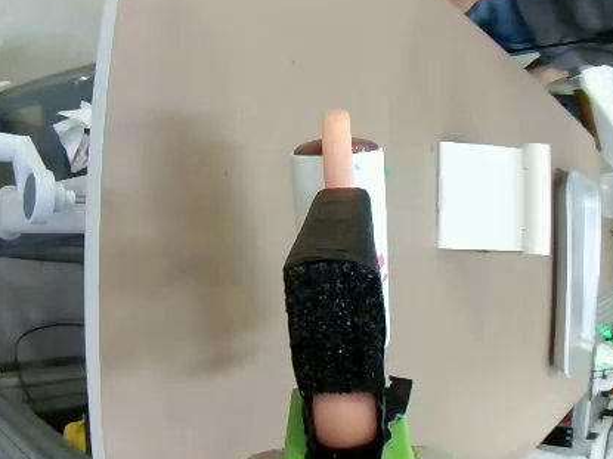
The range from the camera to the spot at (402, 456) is 0.11 m.
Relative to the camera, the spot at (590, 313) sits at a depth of 1.03 m.
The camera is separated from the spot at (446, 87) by 0.52 m.
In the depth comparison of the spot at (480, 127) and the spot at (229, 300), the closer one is the spot at (229, 300).
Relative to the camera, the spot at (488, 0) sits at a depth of 0.70 m.
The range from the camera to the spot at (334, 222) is 0.12 m.
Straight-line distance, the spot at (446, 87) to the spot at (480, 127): 0.09 m.
